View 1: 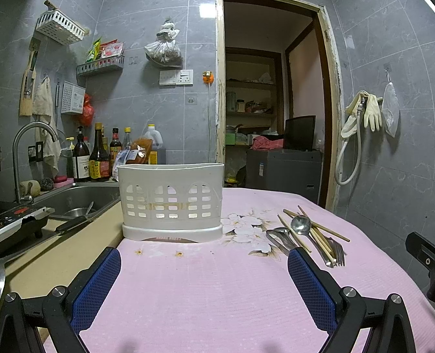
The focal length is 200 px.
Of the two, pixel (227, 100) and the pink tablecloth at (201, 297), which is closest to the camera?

the pink tablecloth at (201, 297)

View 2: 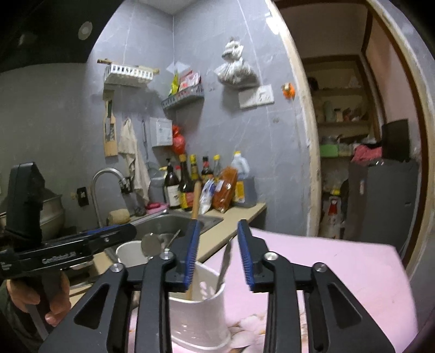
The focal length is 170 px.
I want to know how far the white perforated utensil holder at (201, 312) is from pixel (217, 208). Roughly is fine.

624 millimetres

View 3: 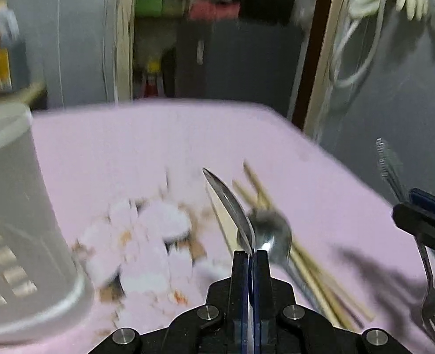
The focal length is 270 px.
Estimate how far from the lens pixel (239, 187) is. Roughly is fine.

286 millimetres

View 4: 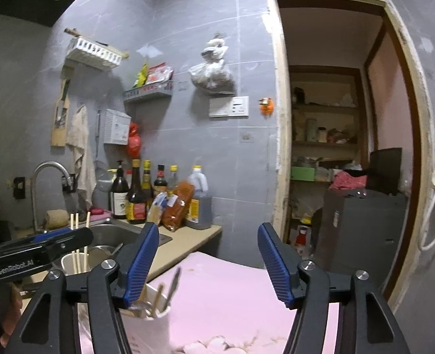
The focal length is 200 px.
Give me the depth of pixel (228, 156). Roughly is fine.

811 millimetres

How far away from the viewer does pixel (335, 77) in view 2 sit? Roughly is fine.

1297 millimetres

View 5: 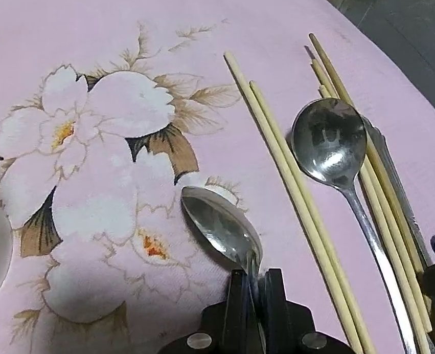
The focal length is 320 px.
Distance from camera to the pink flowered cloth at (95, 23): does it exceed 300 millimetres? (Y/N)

N

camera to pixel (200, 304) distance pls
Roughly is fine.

111 millimetres

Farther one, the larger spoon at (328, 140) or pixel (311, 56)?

pixel (311, 56)

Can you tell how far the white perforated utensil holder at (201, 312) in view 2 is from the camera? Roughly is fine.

119 millimetres

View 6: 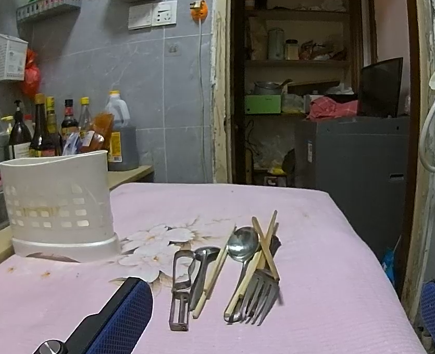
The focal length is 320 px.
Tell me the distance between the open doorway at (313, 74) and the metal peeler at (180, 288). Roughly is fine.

2126 millimetres

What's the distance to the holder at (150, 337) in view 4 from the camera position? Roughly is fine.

144 millimetres

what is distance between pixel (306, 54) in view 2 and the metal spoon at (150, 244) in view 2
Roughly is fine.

2268 millimetres

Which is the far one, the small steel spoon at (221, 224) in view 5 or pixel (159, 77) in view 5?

pixel (159, 77) in view 5

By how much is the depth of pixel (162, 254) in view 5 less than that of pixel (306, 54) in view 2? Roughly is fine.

1211 millimetres

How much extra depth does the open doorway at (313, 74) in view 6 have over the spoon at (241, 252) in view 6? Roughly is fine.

1761 millimetres

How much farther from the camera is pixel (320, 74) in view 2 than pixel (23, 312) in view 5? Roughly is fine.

1305 millimetres

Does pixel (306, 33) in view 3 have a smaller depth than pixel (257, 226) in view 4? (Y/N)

N

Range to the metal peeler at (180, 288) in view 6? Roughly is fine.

311 millimetres

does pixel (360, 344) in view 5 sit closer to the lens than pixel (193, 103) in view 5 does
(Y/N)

Y

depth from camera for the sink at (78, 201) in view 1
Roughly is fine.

690 millimetres

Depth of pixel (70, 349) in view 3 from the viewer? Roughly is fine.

130 millimetres

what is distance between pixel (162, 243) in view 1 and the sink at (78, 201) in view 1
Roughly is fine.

621 millimetres

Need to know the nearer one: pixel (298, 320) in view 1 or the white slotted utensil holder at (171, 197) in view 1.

pixel (298, 320) in view 1

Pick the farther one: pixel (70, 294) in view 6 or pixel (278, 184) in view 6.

pixel (278, 184) in view 6

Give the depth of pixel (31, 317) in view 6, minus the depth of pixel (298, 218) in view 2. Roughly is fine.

-443 millimetres

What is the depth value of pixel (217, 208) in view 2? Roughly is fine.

743 millimetres

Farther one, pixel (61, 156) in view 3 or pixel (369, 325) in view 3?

pixel (61, 156) in view 3

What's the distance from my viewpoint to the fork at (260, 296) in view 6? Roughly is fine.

272 millimetres

